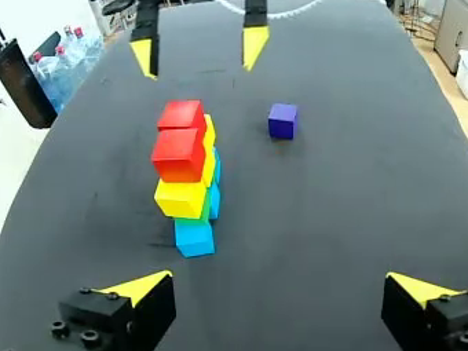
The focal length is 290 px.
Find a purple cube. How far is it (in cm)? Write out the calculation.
Pixel: (284, 116)
Edge pixels: (282, 103), (282, 138)
Span in pixels = 138 − 103 = 35 px
True span ≈ 4.2 cm
Distance = focal length × true span ÷ span in pixels = 290 × 4.2 ÷ 35 = 34.8 cm
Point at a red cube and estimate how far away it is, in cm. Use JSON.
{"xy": [179, 152], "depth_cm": 19.5}
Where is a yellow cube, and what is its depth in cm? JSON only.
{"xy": [179, 200], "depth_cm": 20.6}
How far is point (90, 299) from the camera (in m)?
0.06
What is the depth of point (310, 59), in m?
0.47
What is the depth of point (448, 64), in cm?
174.4
